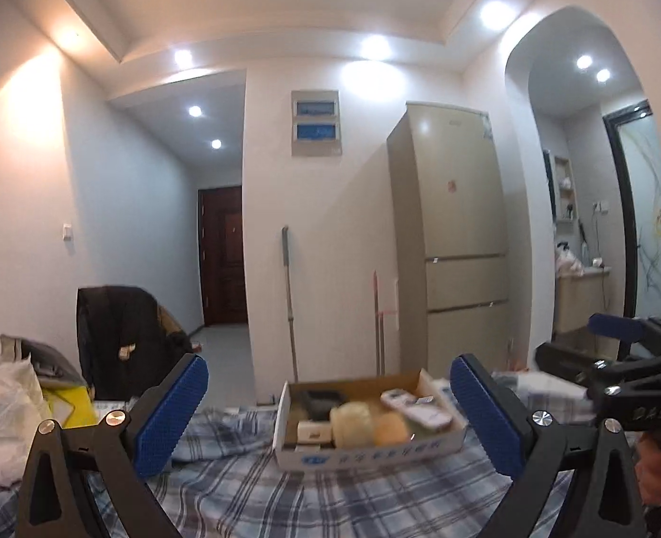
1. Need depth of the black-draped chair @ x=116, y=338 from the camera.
44.6 inches
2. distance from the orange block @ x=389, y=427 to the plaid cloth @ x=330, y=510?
5.0 inches
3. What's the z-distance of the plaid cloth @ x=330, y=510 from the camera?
8.8 inches
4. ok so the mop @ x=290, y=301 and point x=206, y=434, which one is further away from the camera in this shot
the mop @ x=290, y=301
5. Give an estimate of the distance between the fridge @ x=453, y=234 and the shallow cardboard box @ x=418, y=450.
47.8 inches
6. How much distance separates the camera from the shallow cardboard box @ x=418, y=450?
11.6 inches
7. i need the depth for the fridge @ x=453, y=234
52.5 inches
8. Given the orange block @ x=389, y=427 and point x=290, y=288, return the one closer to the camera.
the orange block @ x=389, y=427
